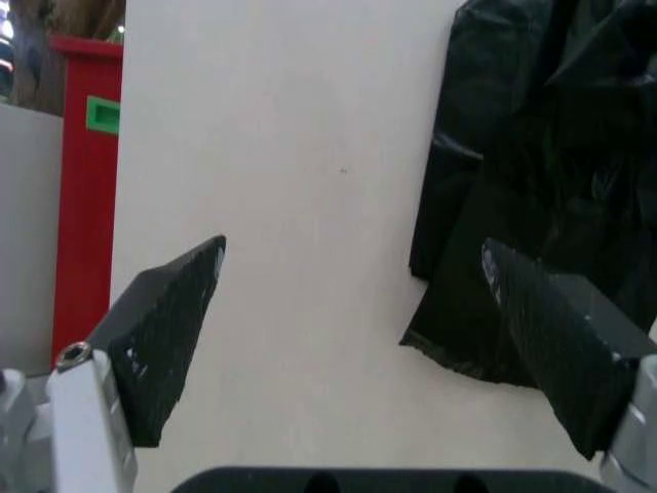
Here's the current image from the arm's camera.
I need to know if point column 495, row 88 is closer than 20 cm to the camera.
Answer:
no
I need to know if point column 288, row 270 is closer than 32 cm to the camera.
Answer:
no
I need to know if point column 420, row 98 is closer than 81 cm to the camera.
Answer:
yes
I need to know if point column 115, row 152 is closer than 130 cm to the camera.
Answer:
yes
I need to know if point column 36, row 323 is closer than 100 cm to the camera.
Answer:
yes
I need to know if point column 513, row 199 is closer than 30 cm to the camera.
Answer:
no
